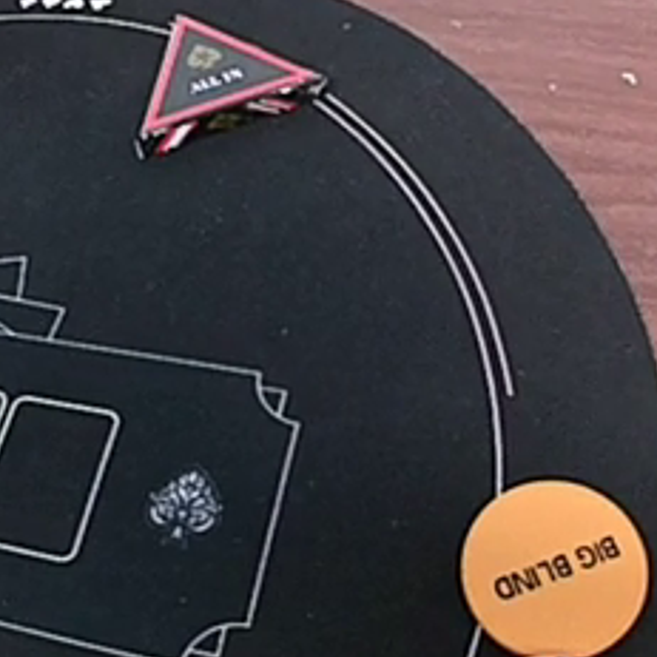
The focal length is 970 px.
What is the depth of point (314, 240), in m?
0.296
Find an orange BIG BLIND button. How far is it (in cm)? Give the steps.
Location: (556, 558)
Edges: (462, 570), (647, 570)
Apparent size = 647 - 462 = 185 px
Physical size ≈ 4.8 cm
Depth = focal length · physical size / apparent size = 970 · 4.8 / 185 = 25.2 cm
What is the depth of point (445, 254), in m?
0.292
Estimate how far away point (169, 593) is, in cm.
24.3
